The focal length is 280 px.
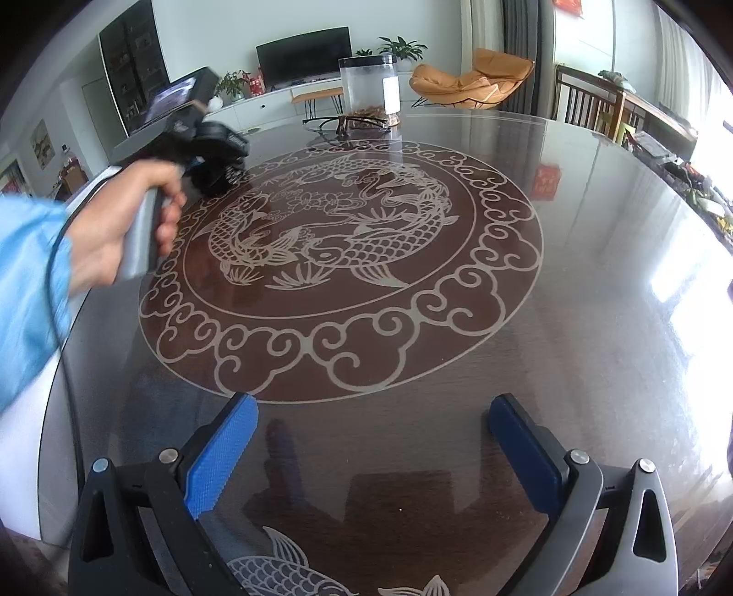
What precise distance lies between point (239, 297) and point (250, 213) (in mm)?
108

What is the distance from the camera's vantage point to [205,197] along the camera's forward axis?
0.925ft

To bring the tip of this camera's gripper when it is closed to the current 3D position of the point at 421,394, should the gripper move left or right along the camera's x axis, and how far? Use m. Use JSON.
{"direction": "right", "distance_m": 0.022}

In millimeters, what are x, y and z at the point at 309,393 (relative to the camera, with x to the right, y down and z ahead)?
(-30, 37, 129)

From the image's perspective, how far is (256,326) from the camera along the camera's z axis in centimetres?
15.5

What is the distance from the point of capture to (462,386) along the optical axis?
0.123m

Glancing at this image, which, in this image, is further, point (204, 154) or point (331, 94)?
point (331, 94)

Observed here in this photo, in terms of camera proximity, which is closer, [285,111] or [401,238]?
[401,238]

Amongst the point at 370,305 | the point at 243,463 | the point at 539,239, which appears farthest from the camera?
the point at 539,239

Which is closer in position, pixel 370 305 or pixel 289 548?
pixel 289 548

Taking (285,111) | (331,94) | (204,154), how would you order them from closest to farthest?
1. (204,154)
2. (331,94)
3. (285,111)

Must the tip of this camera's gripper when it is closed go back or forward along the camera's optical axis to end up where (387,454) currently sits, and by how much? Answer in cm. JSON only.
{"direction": "back", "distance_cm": 2.1}

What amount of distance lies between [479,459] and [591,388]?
73 millimetres

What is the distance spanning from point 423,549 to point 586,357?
0.127 m

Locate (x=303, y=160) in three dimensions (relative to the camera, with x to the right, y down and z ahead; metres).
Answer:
(-0.081, -0.188, 0.299)

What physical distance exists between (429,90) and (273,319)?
2009 mm

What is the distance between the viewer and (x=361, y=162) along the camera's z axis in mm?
273

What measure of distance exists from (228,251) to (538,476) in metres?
0.240

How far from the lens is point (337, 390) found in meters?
0.129

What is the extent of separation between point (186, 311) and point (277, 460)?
0.415 feet

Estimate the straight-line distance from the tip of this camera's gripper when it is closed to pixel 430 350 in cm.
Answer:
3.5

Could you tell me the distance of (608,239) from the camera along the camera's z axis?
0.578 ft

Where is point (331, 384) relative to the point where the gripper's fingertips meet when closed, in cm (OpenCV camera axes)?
(-2.0, -0.3, 0.1)

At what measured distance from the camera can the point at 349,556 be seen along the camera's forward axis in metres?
0.083

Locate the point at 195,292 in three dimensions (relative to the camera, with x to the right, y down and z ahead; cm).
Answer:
(-13.0, -1.7, 18.0)

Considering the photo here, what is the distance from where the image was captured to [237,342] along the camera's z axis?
5.89 inches

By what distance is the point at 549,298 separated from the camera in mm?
147
